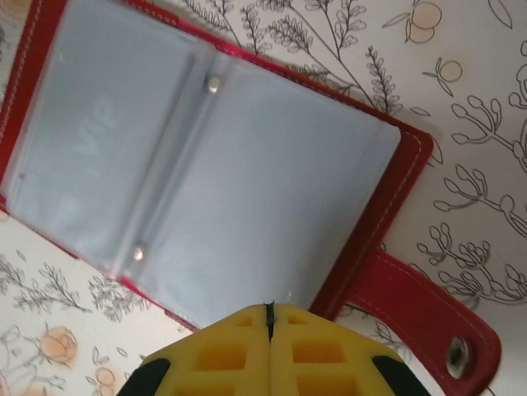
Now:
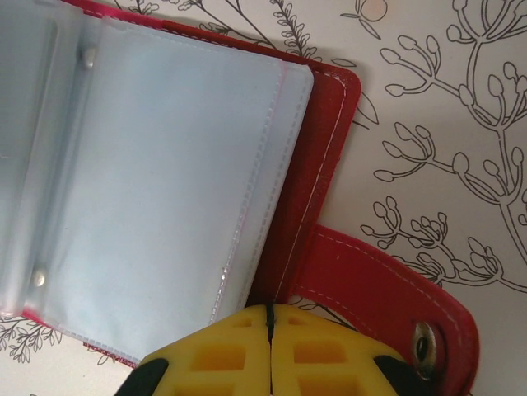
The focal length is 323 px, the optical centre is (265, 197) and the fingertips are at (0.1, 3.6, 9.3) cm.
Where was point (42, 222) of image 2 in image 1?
[150, 209]
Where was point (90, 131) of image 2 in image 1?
[206, 144]
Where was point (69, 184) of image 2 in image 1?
[179, 183]
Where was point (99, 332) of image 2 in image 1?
[184, 305]
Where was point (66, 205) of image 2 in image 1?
[173, 199]
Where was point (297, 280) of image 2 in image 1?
[355, 291]
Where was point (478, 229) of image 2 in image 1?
[514, 259]
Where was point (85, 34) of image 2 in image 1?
[213, 65]
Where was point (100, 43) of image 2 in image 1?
[227, 77]
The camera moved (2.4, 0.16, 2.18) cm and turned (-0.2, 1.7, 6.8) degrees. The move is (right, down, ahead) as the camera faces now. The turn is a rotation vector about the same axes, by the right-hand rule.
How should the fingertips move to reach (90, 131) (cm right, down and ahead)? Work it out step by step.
In image 1: (206, 144)
Lens distortion: small
Corrected for the turn = (206, 144) rotated by (0.2, -1.7, -6.8) degrees = (190, 150)
Parallax in x = 190 - 90 = 100 px
Pixels from centre = 190 - 265 = -75 px
Depth = (focal length × move right - pixels from centre × move ahead) / parallax = (323 × 2.4 - (-75) × 2.18) / 100 = (775.2 - (-163.5)) / 100 = 938.7 / 100 = 9.4 cm
Right of the camera = (x - centre x) × depth / focal length = (90 - 265) × 9.4 / 323 = -5.1 cm
Down from the camera = (y - centre y) × depth / focal length = (131 - 197) × 9.4 / 323 = -1.9 cm
From the fingertips = (right, down, depth) - fingertips = (-5.1, -1.9, 9.4) - (0.1, 3.6, 9.3) = (-5.2, -5.5, 0.1) cm
Would the fingertips close on that exact spot? no
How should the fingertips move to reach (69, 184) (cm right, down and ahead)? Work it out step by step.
In image 1: (179, 183)
Lens distortion: small
Corrected for the turn = (179, 183) rotated by (0.2, -1.7, -6.8) degrees = (168, 193)
Parallax in x = 168 - 69 = 99 px
Pixels from centre = 168 - 265 = -97 px
Depth = (focal length × move right - pixels from centre × move ahead) / parallax = (323 × 2.4 - (-97) × 2.18) / 99 = (775.2 - (-211.46)) / 99 = 986.66 / 99 = 10.0 cm
Right of the camera = (x - centre x) × depth / focal length = (69 - 265) × 10.0 / 323 = -6.1 cm
Down from the camera = (y - centre y) × depth / focal length = (184 - 197) × 10.0 / 323 = -0.4 cm
From the fingertips = (right, down, depth) - fingertips = (-6.1, -0.4, 10.0) - (0.1, 3.6, 9.3) = (-6.2, -4.0, 0.7) cm
Would the fingertips close on that exact spot? no
